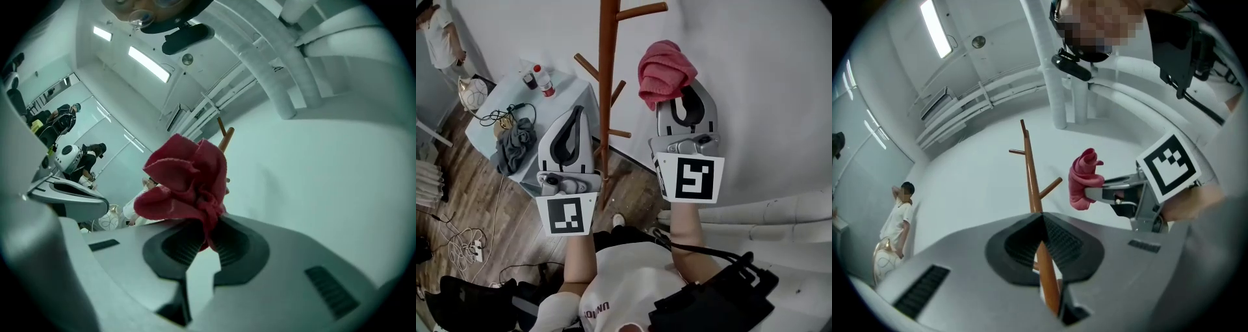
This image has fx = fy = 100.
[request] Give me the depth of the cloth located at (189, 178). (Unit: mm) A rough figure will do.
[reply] 96
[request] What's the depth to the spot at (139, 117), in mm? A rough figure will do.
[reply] 2101
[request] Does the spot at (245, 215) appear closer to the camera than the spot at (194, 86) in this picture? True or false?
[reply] True
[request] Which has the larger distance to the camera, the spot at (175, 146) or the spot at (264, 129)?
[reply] spot at (264, 129)
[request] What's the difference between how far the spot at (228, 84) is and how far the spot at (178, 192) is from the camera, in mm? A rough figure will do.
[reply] 969
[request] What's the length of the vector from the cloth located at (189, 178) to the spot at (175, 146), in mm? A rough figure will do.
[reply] 34
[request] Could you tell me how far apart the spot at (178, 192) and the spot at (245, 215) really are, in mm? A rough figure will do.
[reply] 352
